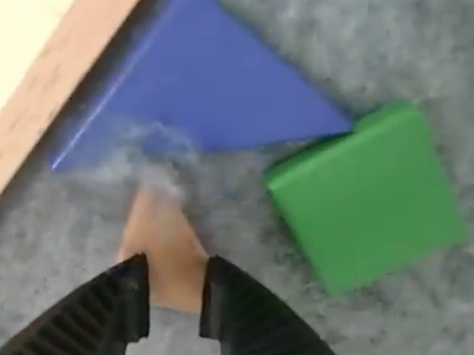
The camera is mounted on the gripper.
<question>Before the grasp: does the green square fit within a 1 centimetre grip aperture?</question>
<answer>no</answer>
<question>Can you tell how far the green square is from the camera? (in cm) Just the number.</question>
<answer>11.1</answer>
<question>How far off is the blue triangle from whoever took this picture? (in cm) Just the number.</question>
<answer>10.5</answer>
